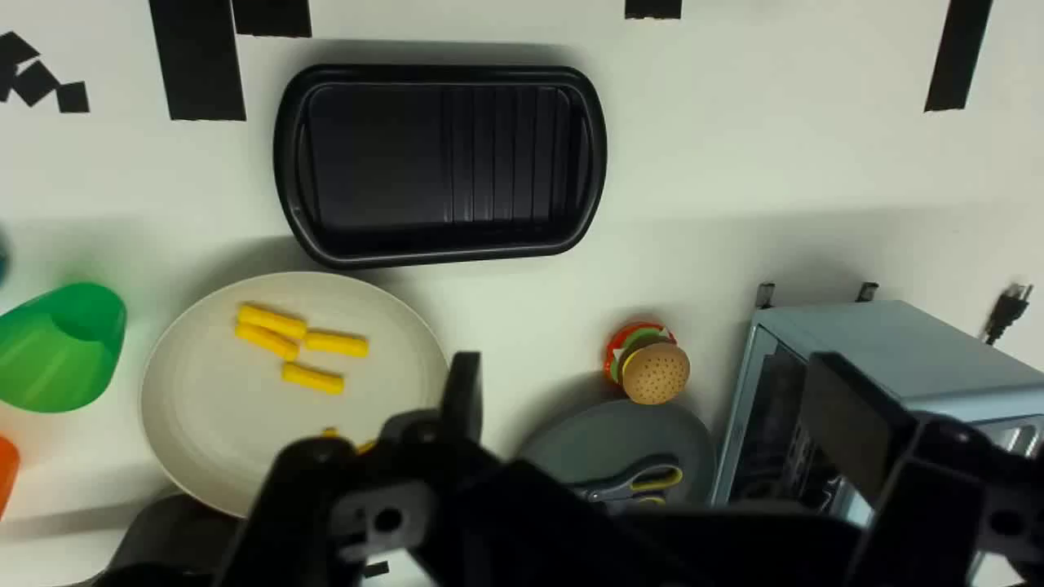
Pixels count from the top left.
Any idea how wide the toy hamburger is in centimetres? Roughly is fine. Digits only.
8
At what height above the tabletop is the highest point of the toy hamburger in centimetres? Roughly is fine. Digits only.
6
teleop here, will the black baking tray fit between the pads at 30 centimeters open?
yes
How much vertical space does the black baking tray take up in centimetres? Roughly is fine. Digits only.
3
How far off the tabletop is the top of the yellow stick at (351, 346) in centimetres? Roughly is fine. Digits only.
2
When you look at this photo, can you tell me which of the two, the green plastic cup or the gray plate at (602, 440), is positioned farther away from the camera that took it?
gray plate
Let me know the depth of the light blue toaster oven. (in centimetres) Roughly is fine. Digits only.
51
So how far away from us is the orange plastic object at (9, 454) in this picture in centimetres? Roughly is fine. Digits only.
47
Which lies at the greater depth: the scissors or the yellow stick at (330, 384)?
scissors
